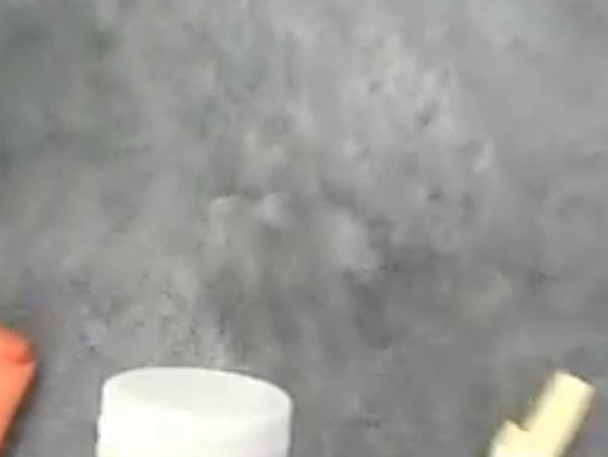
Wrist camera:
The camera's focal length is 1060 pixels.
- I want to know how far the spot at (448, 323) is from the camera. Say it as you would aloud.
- Sixteen centimetres.
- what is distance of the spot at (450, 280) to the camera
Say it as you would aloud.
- Sixteen centimetres.
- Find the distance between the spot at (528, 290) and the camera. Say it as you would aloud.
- Sixteen centimetres.
